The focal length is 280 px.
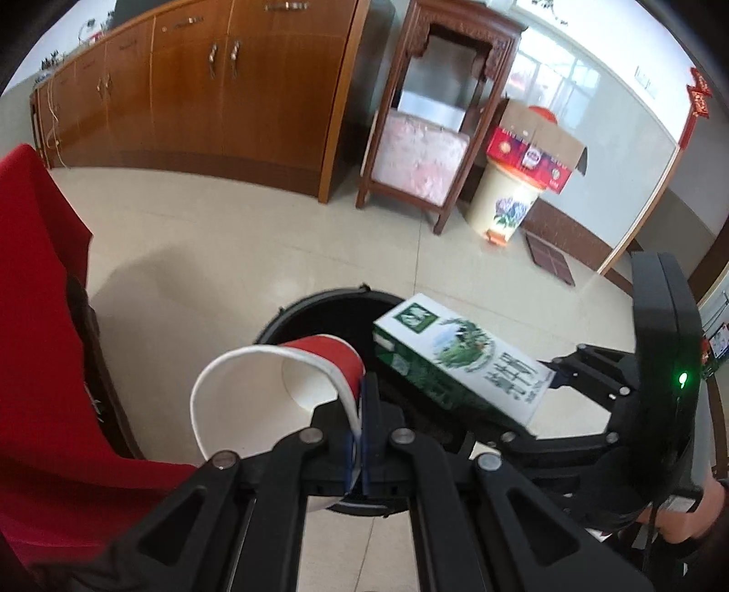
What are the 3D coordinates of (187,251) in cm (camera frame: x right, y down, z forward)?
(-45.8, -16.4, 64.7)

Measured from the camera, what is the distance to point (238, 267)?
647 mm

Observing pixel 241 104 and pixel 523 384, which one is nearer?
pixel 523 384

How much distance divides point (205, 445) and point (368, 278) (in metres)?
0.64

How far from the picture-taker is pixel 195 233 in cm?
69.3

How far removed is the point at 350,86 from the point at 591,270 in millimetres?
1598

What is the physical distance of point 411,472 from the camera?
2.62 inches

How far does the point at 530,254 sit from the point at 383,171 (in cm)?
74.2

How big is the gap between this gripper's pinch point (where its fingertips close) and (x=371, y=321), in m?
0.24

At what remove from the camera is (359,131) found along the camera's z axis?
936mm

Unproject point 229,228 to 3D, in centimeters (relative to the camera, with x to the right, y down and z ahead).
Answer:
(-37.0, -24.4, 73.3)

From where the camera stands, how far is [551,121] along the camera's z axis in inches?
23.90

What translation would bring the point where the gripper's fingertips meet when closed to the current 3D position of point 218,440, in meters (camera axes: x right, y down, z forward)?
(-0.057, 0.019, -0.033)

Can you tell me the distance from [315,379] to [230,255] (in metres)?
0.63

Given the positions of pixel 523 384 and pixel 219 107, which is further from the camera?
pixel 219 107

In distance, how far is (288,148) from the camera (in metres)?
0.76

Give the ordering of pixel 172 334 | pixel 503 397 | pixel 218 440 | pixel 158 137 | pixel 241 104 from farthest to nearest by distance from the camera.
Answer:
pixel 158 137 → pixel 241 104 → pixel 172 334 → pixel 503 397 → pixel 218 440

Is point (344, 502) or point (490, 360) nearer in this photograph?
point (490, 360)

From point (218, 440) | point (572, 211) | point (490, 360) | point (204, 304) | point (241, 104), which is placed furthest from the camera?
point (572, 211)

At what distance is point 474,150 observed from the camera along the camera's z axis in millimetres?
662

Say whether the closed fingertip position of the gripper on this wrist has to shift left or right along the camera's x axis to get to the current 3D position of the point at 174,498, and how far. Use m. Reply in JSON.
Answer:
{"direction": "left", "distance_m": 0.045}

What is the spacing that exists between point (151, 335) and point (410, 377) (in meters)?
0.56

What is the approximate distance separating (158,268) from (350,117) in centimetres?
72.6

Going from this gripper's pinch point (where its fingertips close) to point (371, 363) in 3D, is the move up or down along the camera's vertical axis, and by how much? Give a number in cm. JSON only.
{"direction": "down", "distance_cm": 4.4}

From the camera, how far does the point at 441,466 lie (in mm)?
64

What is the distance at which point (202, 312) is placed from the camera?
549 millimetres

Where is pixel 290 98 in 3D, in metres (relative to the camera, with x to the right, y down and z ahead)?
(-0.192, -0.629, 0.628)
